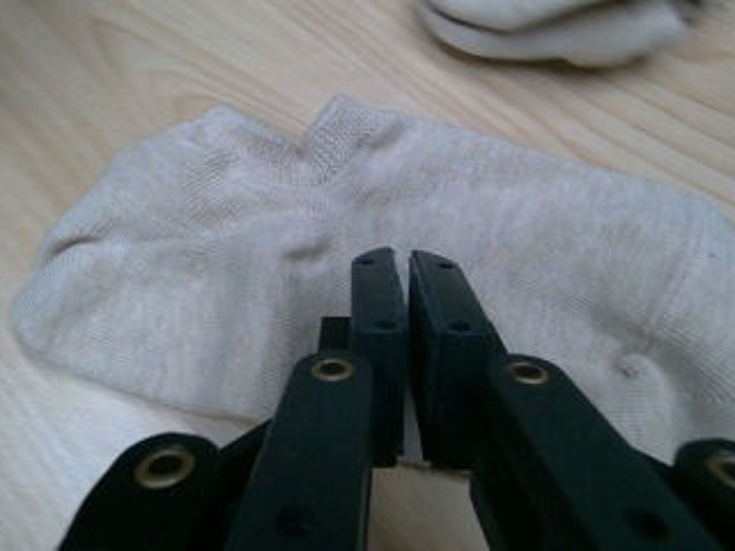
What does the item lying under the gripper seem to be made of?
It seems to be made of a soft knitted fabric.
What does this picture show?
It shows a black gripper with its jaws nearly closed above a light beige sock on a wood-grain surface.
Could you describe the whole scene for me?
A pale beige ankle sock lies flat on a light wood-grain surface, with a black two-fingered gripper reaching over it from the bottom of the view. Another pale, folded piece of fabric is partly visible at the top edge.
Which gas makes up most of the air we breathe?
Nitrogen
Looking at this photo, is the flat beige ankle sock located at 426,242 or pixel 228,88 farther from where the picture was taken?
Pixel 228,88.
